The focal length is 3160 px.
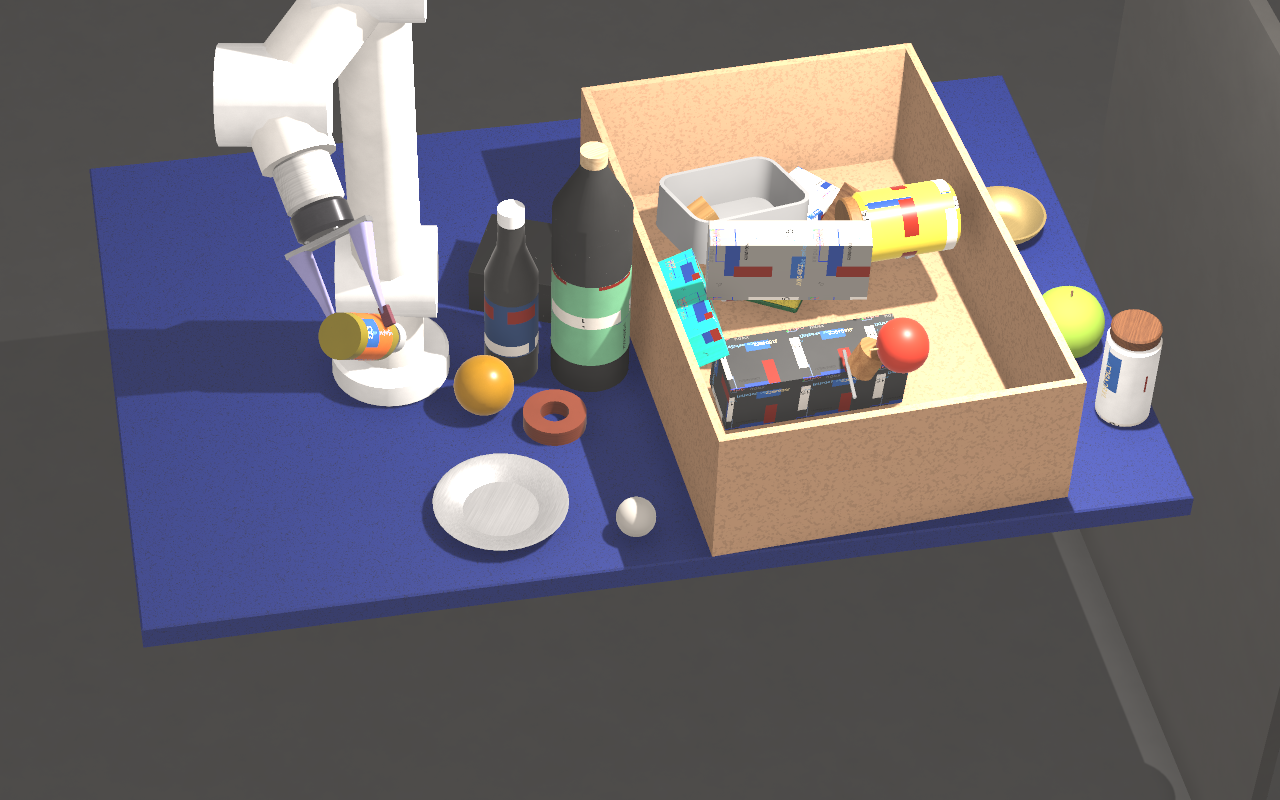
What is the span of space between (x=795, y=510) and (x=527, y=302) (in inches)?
15.15

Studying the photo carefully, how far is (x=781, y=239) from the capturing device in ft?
11.171

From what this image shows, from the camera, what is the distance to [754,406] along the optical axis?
345.9 centimetres

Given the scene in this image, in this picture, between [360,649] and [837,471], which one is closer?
[837,471]

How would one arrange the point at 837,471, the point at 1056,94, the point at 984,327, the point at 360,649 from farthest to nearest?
the point at 1056,94 → the point at 360,649 → the point at 984,327 → the point at 837,471

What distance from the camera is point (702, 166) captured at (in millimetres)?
3765

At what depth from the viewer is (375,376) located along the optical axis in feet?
11.429

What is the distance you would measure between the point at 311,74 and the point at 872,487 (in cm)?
75.8

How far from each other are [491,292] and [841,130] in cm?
56.2

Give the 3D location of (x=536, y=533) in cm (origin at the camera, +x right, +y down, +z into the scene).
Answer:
(-11.0, 14.1, 334.8)

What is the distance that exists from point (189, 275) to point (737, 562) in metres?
0.758

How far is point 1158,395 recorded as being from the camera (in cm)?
398.5

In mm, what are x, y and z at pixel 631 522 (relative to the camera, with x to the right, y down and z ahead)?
(-9, 129, 3336)

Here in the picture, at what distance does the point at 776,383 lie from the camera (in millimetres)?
3435

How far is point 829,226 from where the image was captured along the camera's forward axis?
3.419 m

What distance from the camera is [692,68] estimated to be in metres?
5.124
